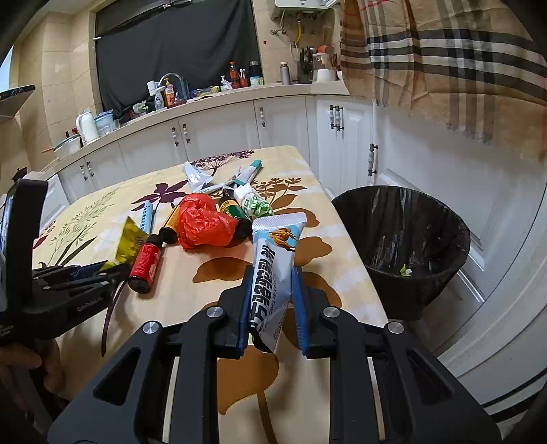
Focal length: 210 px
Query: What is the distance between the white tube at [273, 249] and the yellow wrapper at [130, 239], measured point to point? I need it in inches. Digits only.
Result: 7.2
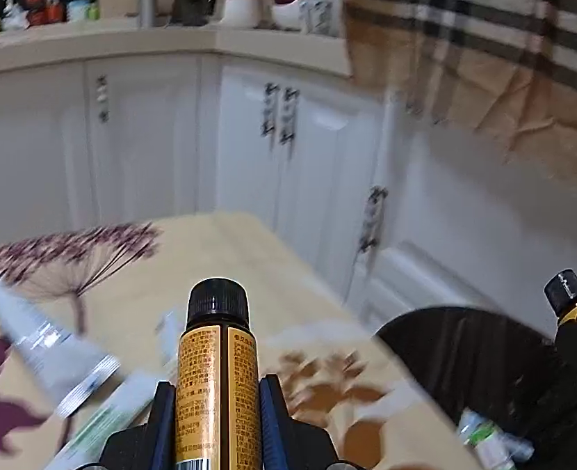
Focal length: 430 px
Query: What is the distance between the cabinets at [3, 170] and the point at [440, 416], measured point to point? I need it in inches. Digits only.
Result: 40.8
